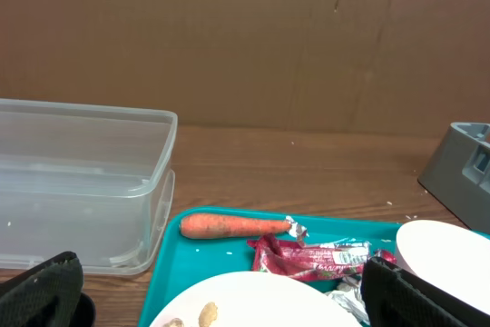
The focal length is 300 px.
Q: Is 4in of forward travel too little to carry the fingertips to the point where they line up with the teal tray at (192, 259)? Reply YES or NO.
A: YES
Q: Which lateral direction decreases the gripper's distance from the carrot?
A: left
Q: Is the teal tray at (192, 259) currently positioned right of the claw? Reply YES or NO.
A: NO
